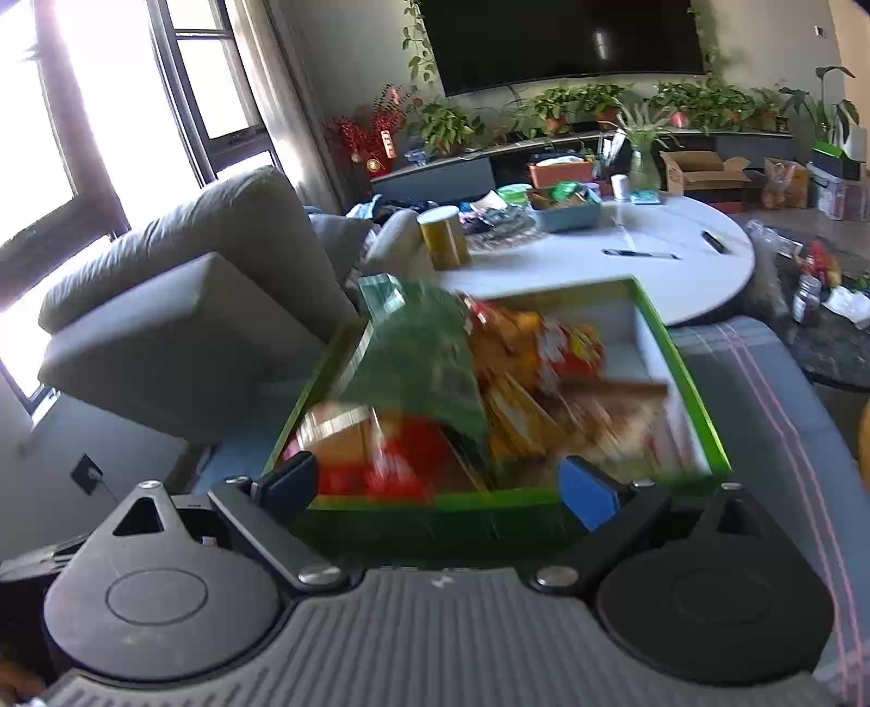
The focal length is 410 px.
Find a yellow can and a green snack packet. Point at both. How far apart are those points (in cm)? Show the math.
Yellow can: at (439, 224), depth ≈ 67.6 cm
Green snack packet: at (412, 361), depth ≈ 21.4 cm
Gap across the image ≈ 23.8 cm
Depth gap = 67.6 - 21.4 = 46.2 cm
Total distance = √(gap across the image² + depth gap²) = √(23.8² + 46.2²) = 52.0 cm
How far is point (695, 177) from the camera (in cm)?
135.8
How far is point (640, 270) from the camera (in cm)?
55.8
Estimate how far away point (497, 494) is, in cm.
17.2
